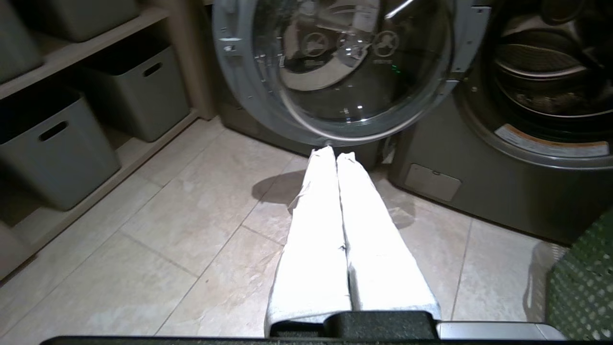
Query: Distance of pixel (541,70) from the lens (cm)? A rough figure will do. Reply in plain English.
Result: The z-distance from the camera to pixel (541,70) is 112 cm.
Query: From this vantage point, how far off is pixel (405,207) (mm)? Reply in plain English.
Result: The z-distance from the camera to pixel (405,207) is 1084 mm.
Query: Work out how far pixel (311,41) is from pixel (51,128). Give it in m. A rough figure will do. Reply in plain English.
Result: As the crow flies, pixel (311,41) to pixel (51,128) is 0.78 m.
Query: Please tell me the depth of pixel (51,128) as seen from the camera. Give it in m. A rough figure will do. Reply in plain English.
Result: From where the picture was taken, pixel (51,128) is about 0.87 m away.
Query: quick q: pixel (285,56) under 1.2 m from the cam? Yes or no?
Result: yes
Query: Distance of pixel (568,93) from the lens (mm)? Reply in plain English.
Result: The camera sees pixel (568,93) at a depth of 1062 mm.
